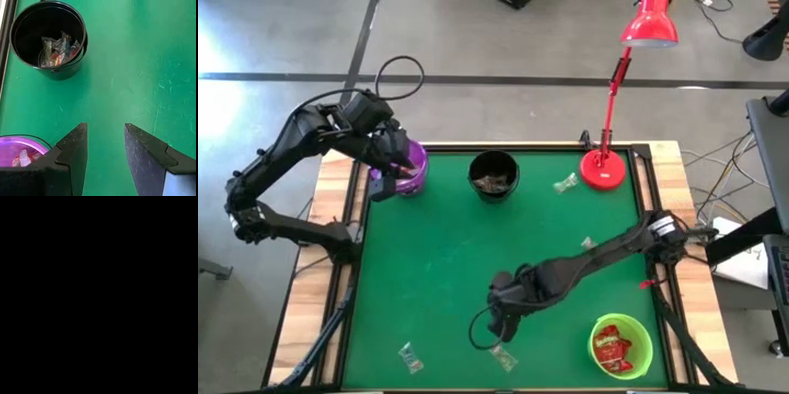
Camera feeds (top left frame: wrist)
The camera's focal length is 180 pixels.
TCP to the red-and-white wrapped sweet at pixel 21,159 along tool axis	0.18 metres
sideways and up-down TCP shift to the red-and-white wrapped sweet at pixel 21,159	Left 0.14 metres, down 0.17 metres
